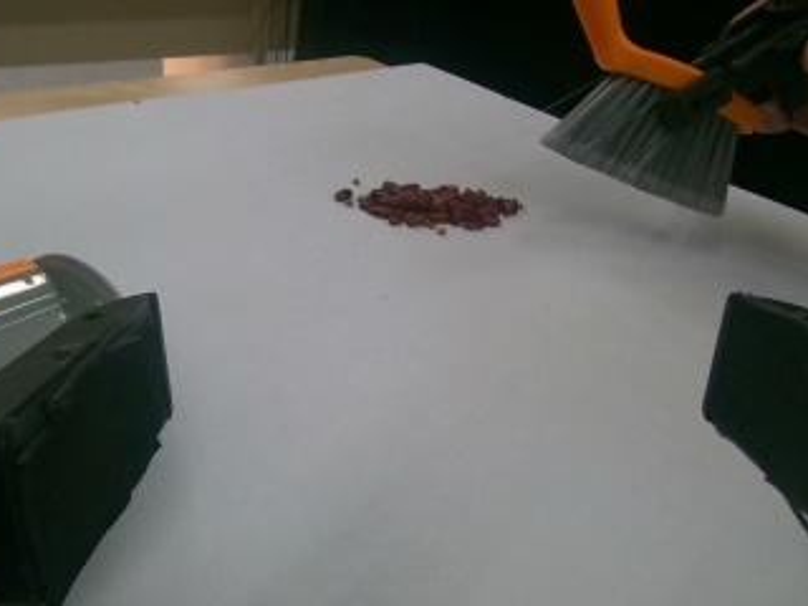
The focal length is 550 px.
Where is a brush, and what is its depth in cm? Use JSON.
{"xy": [652, 132], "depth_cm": 35.2}
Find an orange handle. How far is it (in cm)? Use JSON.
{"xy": [624, 59], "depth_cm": 33.8}
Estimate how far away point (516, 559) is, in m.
0.18
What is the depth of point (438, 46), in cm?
114.3
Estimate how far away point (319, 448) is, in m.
0.20
